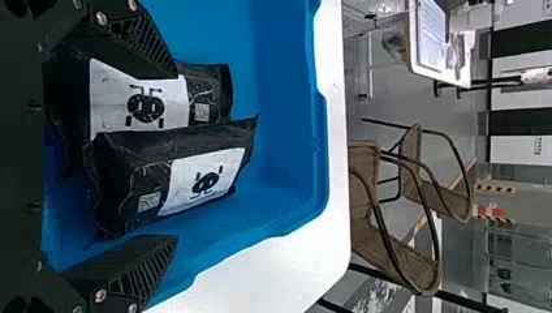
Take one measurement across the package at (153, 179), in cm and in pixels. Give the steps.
Actual span: about 9.8 cm
Edge pixels: (96, 186), (238, 171)
Span in the image = sqrt((238 - 96)^2 + (186 - 171)^2) = 143 px
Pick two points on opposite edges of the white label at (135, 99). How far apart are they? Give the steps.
Actual span: about 6.4 cm
Edge pixels: (90, 99), (188, 99)
Span in the image = 188 - 90 = 98 px
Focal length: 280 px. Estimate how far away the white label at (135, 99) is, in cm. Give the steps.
Depth = focal length * actual span / span in the image = 280 * 6.4 / 98 = 18.3 cm
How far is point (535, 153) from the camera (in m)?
6.790
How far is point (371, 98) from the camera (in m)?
2.313
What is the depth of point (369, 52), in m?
2.084
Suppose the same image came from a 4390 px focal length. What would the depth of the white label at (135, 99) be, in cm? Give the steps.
Depth = focal length * actual span / span in the image = 4390 * 6.4 / 98 = 286.7 cm
